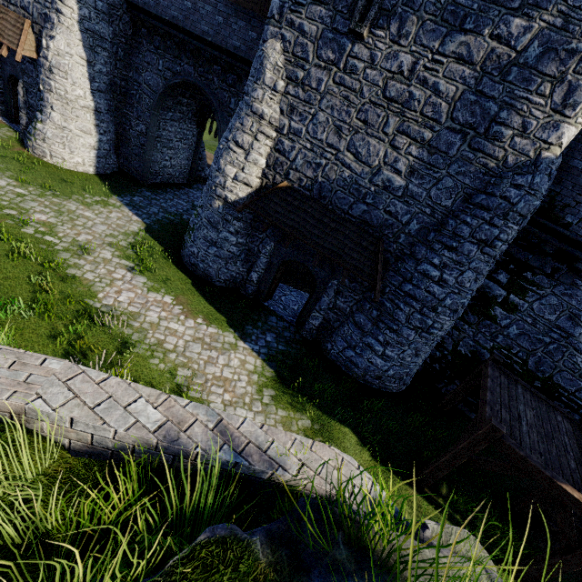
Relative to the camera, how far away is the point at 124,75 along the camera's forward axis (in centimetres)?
1639

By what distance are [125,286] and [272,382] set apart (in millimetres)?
6493

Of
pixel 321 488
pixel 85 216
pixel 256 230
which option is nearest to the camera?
pixel 321 488

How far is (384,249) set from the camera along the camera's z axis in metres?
10.4

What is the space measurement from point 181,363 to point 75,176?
13536mm

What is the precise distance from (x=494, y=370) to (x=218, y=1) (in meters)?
18.4

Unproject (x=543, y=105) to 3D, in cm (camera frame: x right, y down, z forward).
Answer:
(651, -478, 751)

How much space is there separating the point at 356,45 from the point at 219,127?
27.5ft

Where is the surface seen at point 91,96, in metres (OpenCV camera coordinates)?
(-10.37, -10.09, 15.12)

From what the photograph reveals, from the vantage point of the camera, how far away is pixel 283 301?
47.1 ft

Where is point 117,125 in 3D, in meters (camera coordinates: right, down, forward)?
(-10.51, -10.07, 17.66)

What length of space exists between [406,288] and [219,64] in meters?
13.8

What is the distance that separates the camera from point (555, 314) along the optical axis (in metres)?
10.1

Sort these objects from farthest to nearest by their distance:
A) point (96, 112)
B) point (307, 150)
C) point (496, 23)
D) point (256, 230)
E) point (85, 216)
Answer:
point (96, 112)
point (85, 216)
point (256, 230)
point (307, 150)
point (496, 23)

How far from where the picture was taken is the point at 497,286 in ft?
35.5

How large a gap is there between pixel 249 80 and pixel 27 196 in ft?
35.6

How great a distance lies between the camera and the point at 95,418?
2559mm

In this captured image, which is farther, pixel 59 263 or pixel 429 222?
pixel 59 263

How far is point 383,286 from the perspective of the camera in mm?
10547

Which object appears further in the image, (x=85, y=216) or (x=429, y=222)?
(x=85, y=216)

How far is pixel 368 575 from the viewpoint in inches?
72.3

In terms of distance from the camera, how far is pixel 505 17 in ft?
23.9

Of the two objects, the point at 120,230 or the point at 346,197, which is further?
the point at 120,230
